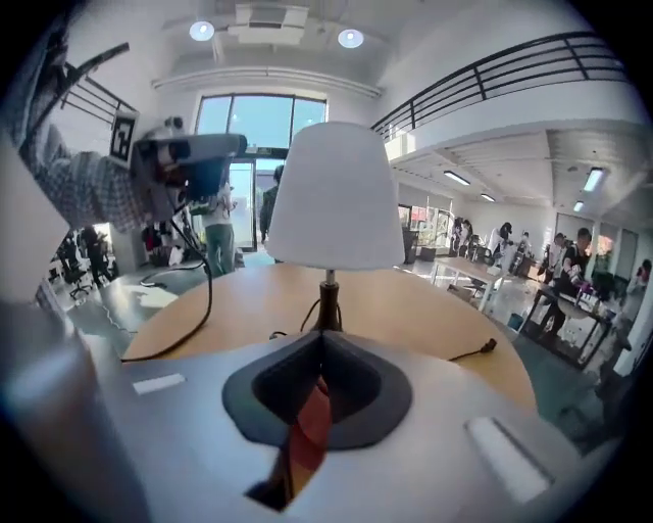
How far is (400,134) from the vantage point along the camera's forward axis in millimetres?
2436

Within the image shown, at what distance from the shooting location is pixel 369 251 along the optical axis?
5.18 inches

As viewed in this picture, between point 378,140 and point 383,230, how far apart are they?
0.103m

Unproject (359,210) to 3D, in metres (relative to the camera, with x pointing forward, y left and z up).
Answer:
(0.130, -0.031, 0.041)

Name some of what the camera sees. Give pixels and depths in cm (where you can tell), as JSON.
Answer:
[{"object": "shade", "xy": [334, 194], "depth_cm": 13.1}, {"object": "cloth", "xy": [309, 423]}]

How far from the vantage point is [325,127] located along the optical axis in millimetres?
133

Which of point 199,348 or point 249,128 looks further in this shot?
point 249,128

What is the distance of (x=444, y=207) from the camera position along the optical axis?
4.127 meters

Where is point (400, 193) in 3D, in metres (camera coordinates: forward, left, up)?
(4.025, -2.227, 1.844)

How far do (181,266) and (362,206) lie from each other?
151.37 inches

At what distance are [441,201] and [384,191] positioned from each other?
567.9cm

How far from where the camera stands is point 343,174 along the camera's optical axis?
13.0cm

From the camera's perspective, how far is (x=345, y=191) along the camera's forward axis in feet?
0.427

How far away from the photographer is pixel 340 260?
0.427 feet

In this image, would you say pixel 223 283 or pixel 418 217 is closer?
pixel 223 283

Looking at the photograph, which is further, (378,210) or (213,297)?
(213,297)

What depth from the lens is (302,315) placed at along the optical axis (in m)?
0.372

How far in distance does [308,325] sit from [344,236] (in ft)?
0.889
